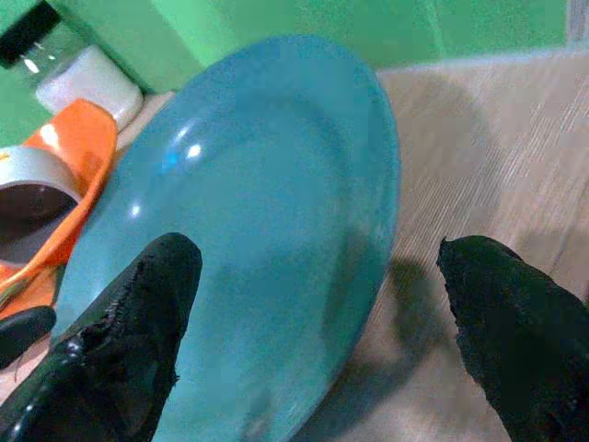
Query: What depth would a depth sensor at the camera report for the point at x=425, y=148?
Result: Around 17.8 cm
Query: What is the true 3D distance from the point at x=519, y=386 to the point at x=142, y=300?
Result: Around 7.2 cm
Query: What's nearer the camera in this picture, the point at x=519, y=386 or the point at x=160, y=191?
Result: The point at x=519, y=386
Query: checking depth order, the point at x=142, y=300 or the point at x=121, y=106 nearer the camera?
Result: The point at x=142, y=300
